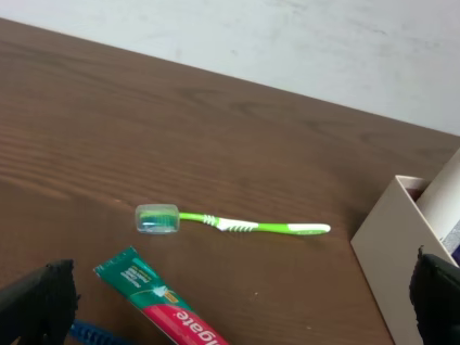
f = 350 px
> State the lateral offset of the red-green toothpaste tube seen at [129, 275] with respect to the gripper tips. Roughly is fine.
8cm left
> Which way is the green toothbrush, left or right of the gripper jaws?
left
